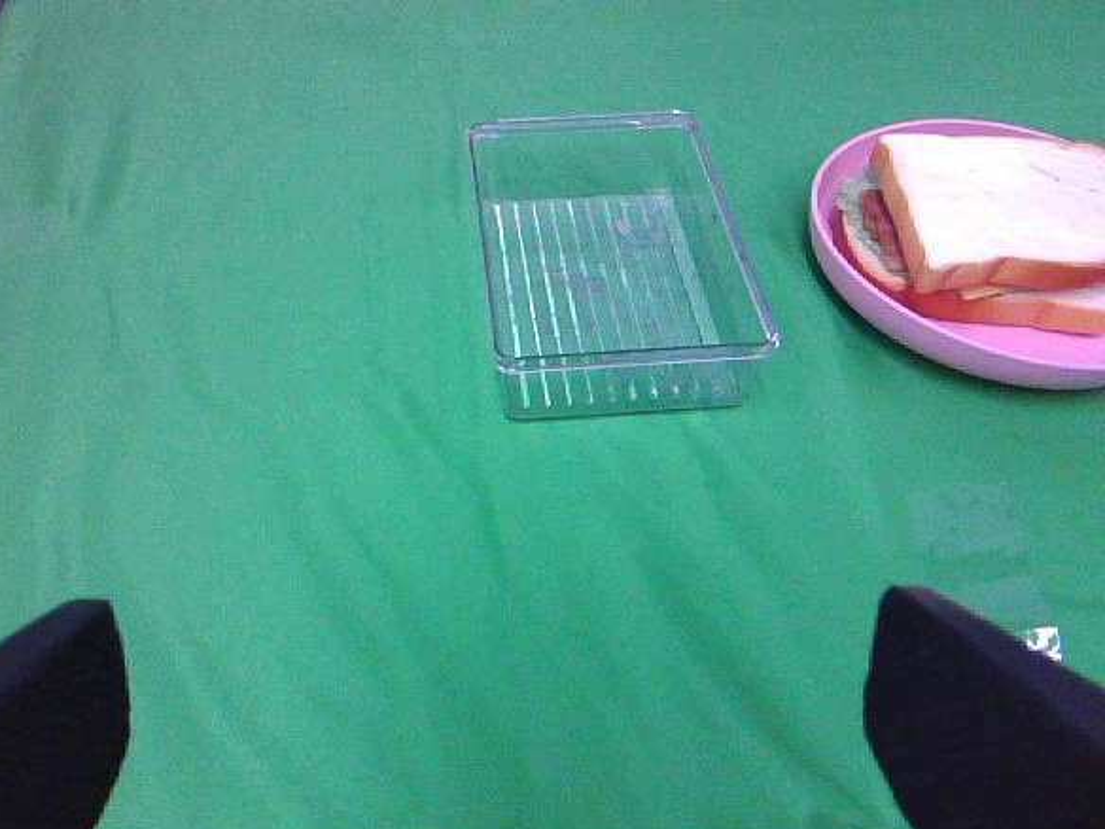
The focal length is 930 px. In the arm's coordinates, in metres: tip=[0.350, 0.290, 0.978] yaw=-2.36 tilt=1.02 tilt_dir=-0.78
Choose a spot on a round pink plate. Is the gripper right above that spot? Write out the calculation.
Round pink plate: at (1026, 358)
Where the gripper would land: below the image
Error right in the image ≈ 0.259 m
Error up in the image ≈ 0.249 m
Image right, in the arm's axes = (cos(yaw), sin(yaw)) = (cos(-2.36), sin(-2.36)) = (-0.710, -0.704)
Image up, in the arm's axes = (-sin(yaw), cos(yaw)) = (0.704, -0.710)
Move = error right * image right + error up * image up = 0.259 * (-0.710, -0.704) + 0.249 * (0.704, -0.710) = (-0.009, -0.359) m
New position = tip + move = (0.350, 0.290) + (-0.009, -0.359) = (0.341, -0.069) m
Distance to move = sqrt((-0.009)^2 + (-0.359)^2) = 0.359 m
Lined up (within 0.02 m)? 0.359 >= 0.02, so no
